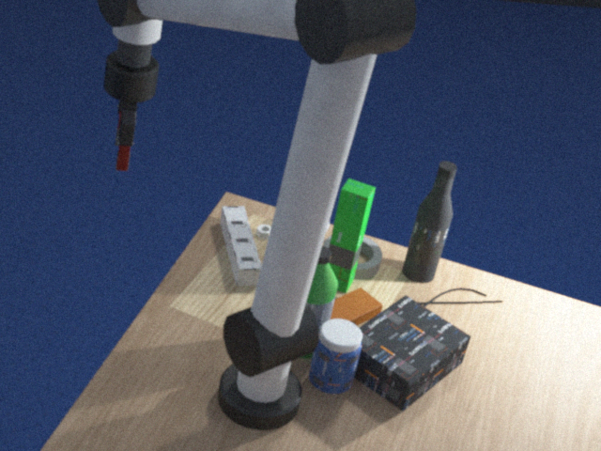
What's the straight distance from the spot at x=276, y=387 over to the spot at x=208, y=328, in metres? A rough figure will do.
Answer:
0.2 m
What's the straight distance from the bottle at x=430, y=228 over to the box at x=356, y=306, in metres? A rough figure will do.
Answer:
0.2 m
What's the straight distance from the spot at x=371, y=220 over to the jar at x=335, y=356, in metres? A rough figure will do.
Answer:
1.9 m
